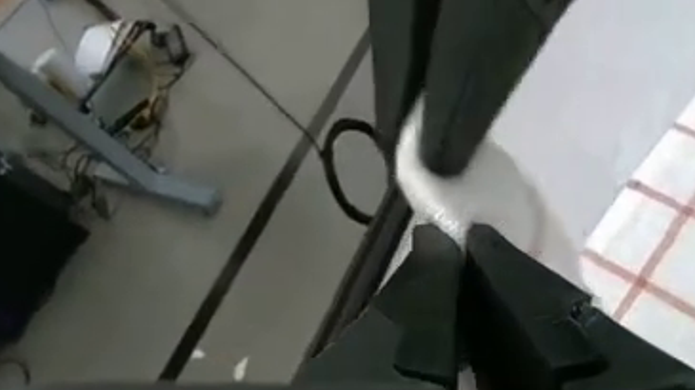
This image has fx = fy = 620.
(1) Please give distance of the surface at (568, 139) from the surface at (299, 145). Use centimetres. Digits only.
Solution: 185
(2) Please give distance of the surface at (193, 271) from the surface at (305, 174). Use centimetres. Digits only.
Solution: 51
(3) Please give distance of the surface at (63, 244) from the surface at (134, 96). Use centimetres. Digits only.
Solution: 76
